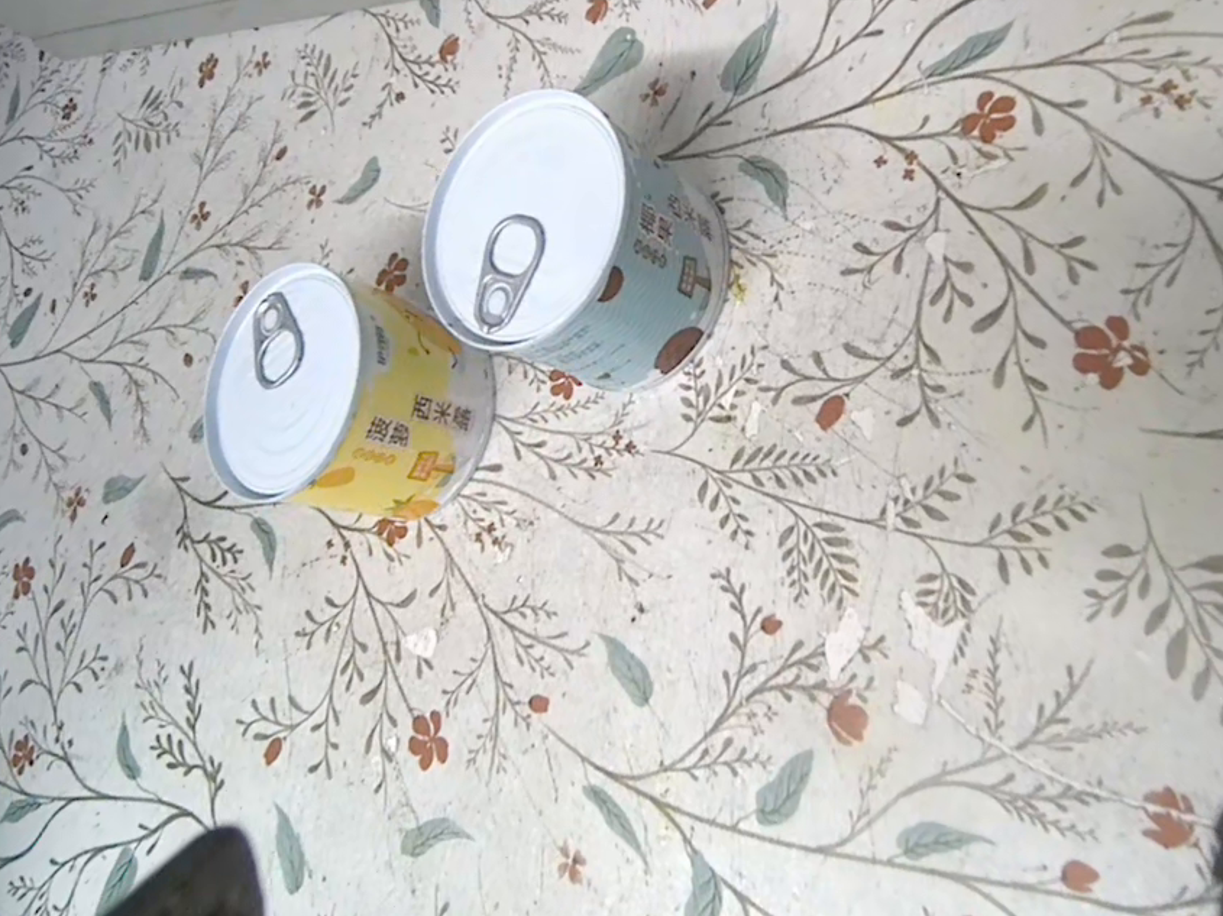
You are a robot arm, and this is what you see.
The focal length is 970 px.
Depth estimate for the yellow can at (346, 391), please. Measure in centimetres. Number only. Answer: 30
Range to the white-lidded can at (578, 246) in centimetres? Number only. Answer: 27
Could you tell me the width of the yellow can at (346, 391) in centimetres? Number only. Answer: 7
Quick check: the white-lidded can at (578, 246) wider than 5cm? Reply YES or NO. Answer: YES.
